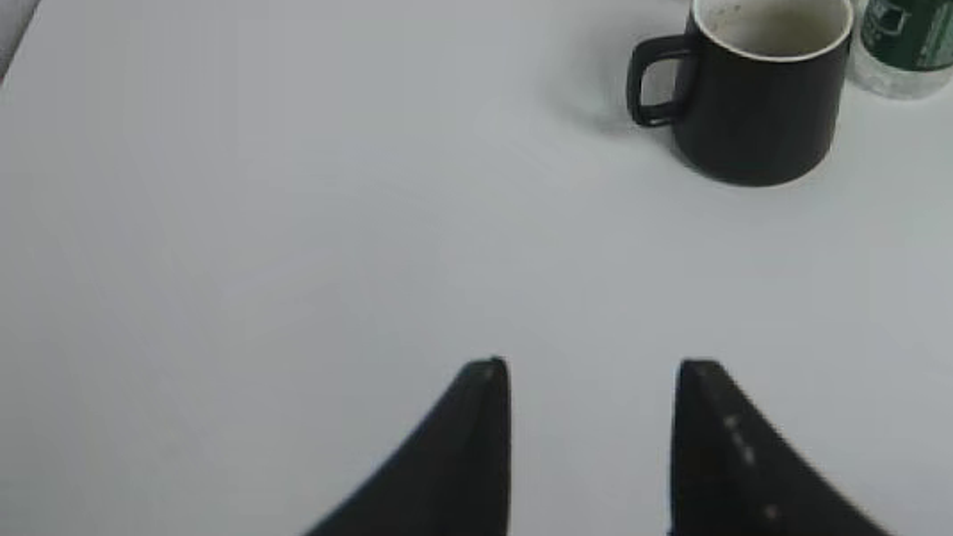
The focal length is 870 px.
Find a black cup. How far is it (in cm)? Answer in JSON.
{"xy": [766, 73], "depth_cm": 42.3}
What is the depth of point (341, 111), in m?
0.522
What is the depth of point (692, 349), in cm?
40.8
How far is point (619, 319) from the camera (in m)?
0.420
